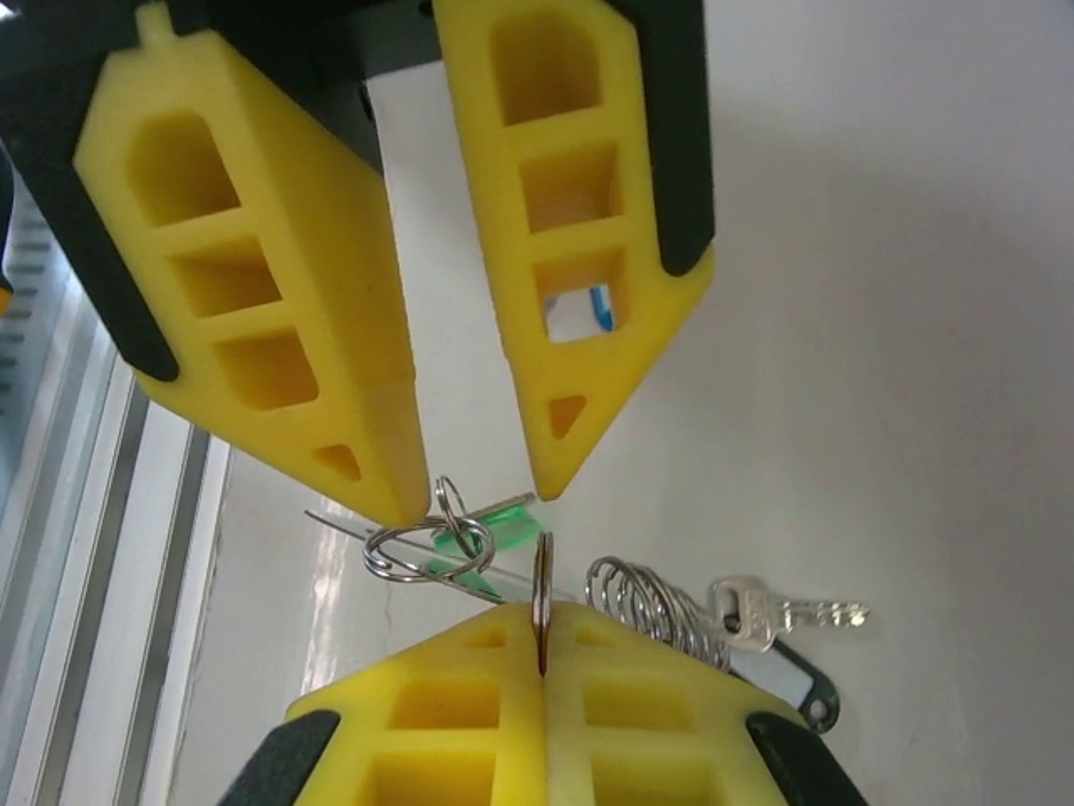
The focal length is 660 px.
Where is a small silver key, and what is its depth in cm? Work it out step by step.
Location: (755, 613)
Endpoints: (714, 613), (868, 613)
Span in pixels = 868 - 714 = 154 px
Physical span ≈ 5.4 cm
Distance = focal length · physical span / span in pixels = 660 · 5.4 / 154 = 23.1 cm
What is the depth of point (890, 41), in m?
0.29
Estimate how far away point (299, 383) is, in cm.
8.9
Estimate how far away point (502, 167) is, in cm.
6.8
